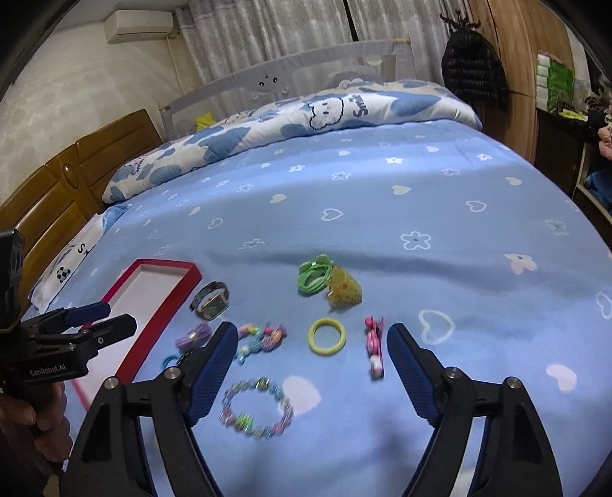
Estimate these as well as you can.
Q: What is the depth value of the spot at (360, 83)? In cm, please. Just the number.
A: 100.8
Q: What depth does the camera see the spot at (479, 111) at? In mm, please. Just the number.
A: 1383
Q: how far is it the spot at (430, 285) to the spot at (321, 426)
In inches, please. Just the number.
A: 6.9
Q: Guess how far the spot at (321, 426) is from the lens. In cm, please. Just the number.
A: 15.1
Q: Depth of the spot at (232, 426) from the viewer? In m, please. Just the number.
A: 0.161
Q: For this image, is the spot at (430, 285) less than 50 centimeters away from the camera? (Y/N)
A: Y
